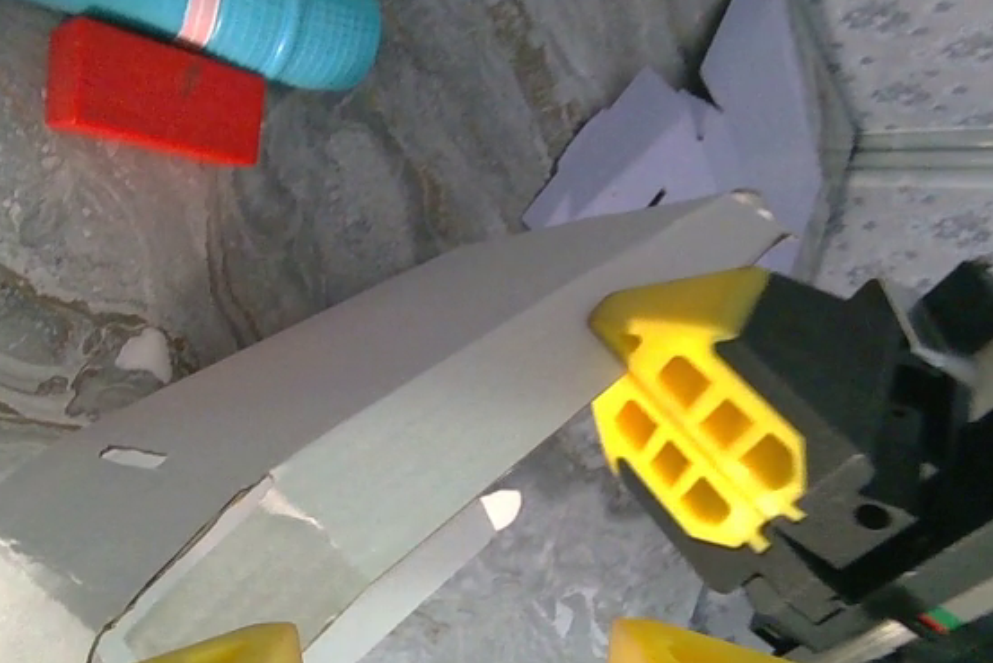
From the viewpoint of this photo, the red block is 21.5 centimetres away.
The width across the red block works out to 3.3 centimetres.
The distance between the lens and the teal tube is 21.3 centimetres.
